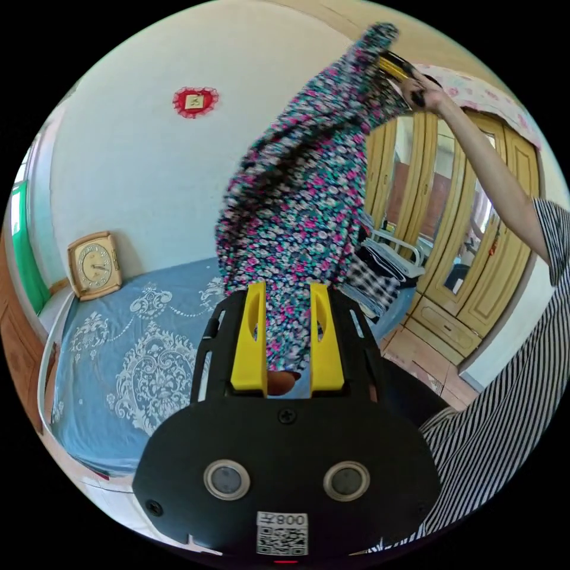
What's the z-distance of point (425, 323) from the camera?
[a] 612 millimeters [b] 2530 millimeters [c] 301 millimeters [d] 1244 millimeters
d

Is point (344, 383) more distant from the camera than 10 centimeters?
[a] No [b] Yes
a

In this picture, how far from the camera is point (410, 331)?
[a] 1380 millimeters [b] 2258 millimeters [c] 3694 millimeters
a

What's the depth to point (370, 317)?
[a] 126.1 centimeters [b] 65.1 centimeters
b

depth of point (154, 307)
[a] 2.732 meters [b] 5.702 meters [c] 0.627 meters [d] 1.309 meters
c

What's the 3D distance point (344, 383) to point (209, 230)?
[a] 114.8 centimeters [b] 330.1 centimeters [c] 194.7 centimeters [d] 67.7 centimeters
a

